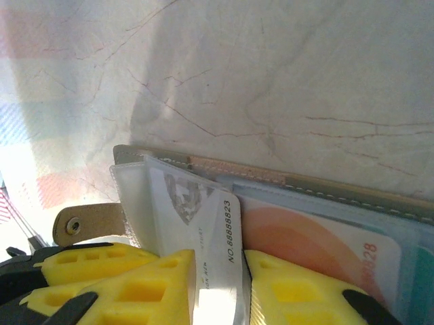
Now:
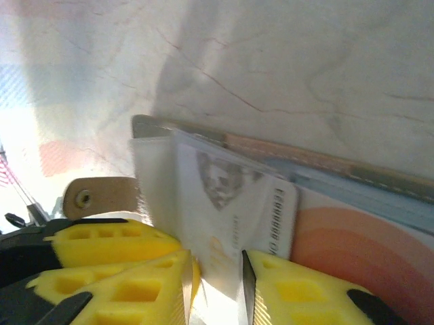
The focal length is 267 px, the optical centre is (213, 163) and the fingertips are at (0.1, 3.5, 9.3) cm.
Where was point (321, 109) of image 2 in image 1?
[259, 131]
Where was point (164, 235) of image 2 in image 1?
[146, 253]
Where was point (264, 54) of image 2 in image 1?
[210, 88]
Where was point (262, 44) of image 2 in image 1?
[208, 80]
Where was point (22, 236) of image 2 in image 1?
[13, 264]
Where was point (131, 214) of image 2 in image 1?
[119, 237]
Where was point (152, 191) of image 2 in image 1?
[134, 213]
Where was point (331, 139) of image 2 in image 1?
[269, 156]
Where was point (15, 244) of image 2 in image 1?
[6, 272]
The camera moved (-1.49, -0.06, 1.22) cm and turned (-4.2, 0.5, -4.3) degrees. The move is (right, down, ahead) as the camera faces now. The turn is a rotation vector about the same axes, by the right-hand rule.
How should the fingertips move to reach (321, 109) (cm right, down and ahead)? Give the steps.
Match in image 1: (259, 131)
Lens distortion: small
Corrected for the turn = (259, 131) rotated by (4.2, -0.5, 4.3) degrees = (260, 115)
Shift in x = 260 − 321 = -61 px
Pixels from centre = 260 − 213 = 47 px
Depth = (focal length × move right − pixels from centre × move ahead) / shift = (267 × (-1.49) − 47 × 1.22) / (-61) = (-397.83 − 57.34) / (-61) = -455.17 / (-61) = 7.5 cm
Right of the camera = (x − centre x) × depth / focal length = (321 − 213) × 7.5 / 267 = 3.0 cm
Down from the camera = (y − centre y) × depth / focal length = (109 − 163) × 7.5 / 267 = -1.5 cm
From the fingertips = (right, down, depth) − fingertips = (3.0, -1.5, 7.5) − (0.1, 3.5, 9.3) = (2.9, -5.0, -1.8) cm
Would the fingertips close on that exact spot? no
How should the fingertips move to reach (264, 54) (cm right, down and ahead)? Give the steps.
Match in image 1: (210, 88)
Lens distortion: small
Corrected for the turn = (210, 88) rotated by (4.2, -0.5, 4.3) degrees = (214, 66)
Shift in x = 214 − 264 = -50 px
Pixels from centre = 214 − 213 = 1 px
Depth = (focal length × move right − pixels from centre × move ahead) / shift = (267 × (-1.49) − 1 × 1.22) / (-50) = (-397.83 − 1.22) / (-50) = -399.05 / (-50) = 8.0 cm
Right of the camera = (x − centre x) × depth / focal length = (264 − 213) × 8.0 / 267 = 1.5 cm
Down from the camera = (y − centre y) × depth / focal length = (54 − 163) × 8.0 / 267 = -3.3 cm
From the fingertips = (right, down, depth) − fingertips = (1.5, -3.3, 8.0) − (0.1, 3.5, 9.3) = (1.4, -6.8, -1.3) cm
Would the fingertips close on that exact spot? no
